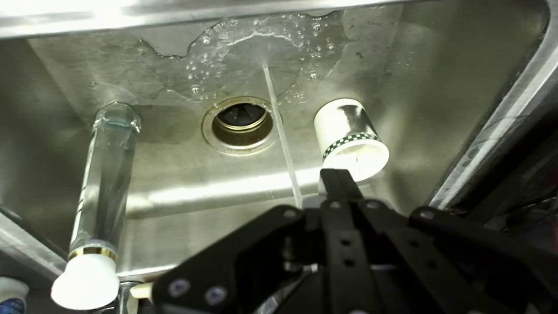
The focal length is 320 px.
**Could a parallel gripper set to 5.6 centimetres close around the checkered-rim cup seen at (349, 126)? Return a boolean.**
false

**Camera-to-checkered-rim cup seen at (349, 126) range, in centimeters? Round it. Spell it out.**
forty centimetres

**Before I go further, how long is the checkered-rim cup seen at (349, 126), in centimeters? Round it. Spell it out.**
eleven centimetres

